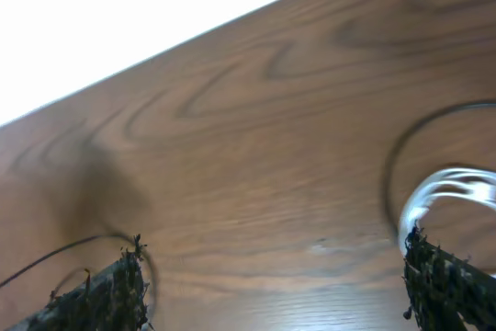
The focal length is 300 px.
Give me the depth of the white coil located at (476, 185). Measure in inches. Format: JSON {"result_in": 10.7}
You're trying to reach the white coil located at (476, 185). Move left or right? Format: JSON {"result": "right"}
